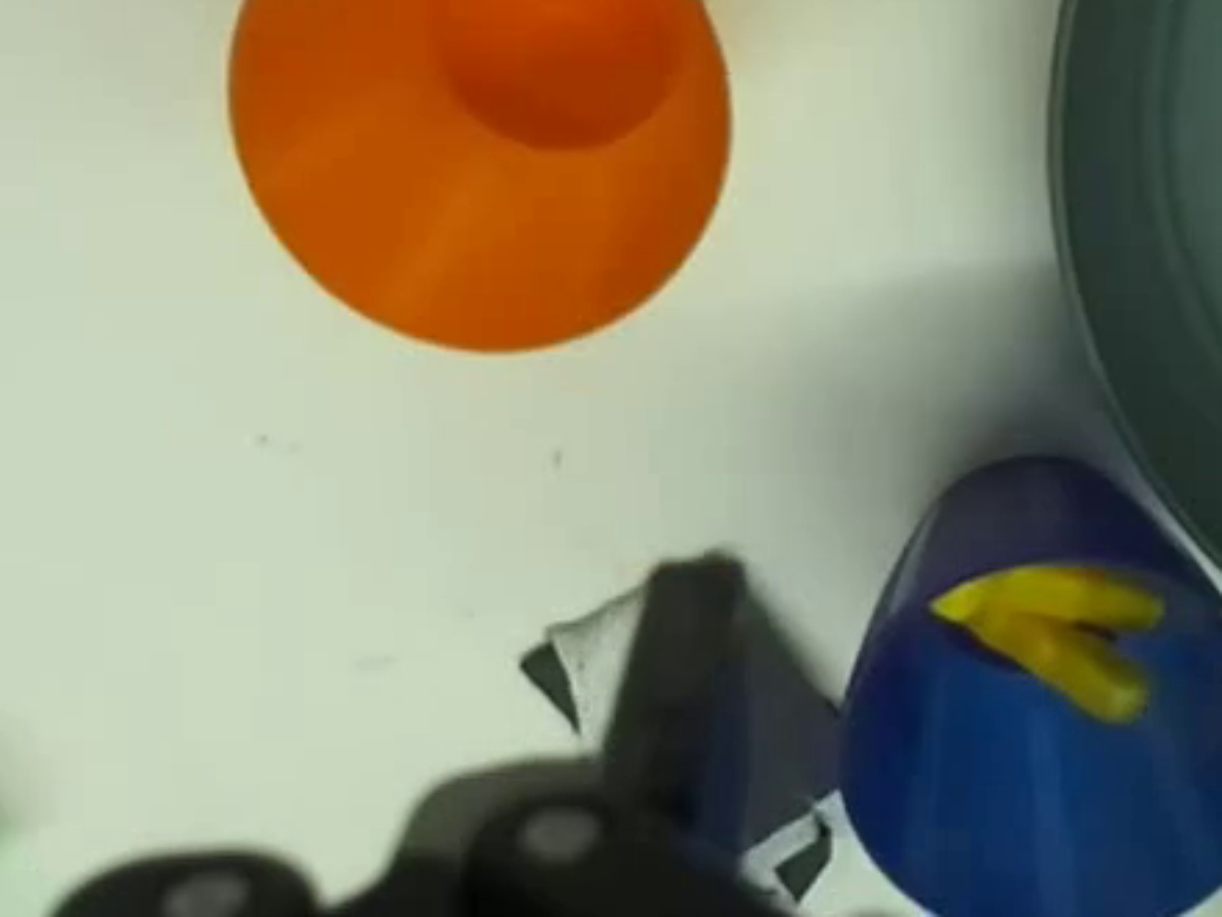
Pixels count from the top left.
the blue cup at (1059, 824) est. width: 3.1 in
